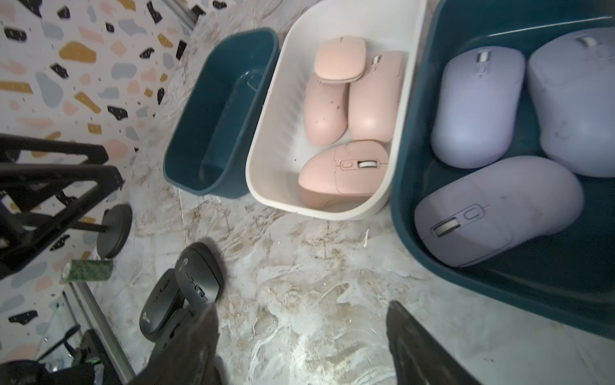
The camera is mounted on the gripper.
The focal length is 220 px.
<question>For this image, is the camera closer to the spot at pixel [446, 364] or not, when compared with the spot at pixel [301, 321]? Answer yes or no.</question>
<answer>yes</answer>
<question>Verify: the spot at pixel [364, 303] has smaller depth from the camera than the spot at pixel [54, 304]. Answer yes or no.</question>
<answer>yes</answer>
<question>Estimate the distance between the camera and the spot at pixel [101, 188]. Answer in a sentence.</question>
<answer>Its depth is about 16.0 cm.</answer>
